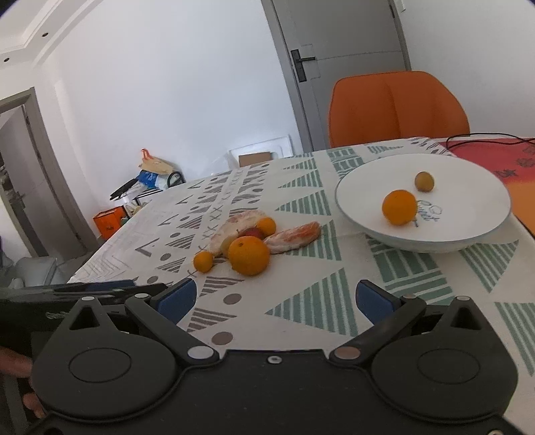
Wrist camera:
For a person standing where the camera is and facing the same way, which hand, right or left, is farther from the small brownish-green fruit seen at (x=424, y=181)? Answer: left
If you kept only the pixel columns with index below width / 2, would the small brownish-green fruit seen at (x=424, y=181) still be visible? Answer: no
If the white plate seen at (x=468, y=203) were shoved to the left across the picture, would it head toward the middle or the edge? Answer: the middle
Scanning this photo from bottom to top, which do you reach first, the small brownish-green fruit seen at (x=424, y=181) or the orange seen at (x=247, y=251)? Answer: the orange
